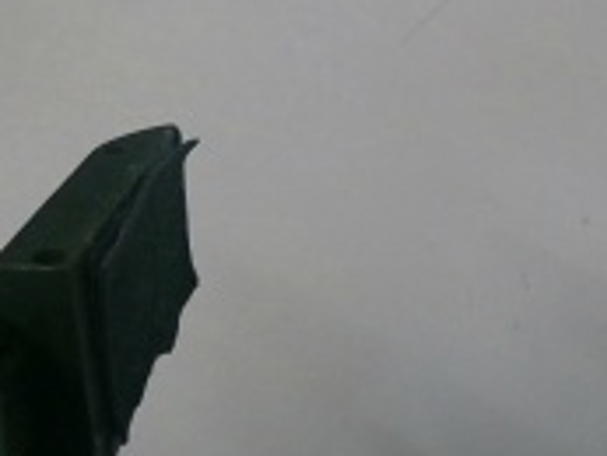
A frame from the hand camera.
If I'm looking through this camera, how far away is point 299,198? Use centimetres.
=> roughly 19.0 cm
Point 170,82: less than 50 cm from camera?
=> yes
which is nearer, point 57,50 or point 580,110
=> point 580,110
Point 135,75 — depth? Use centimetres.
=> roughly 23.9 cm
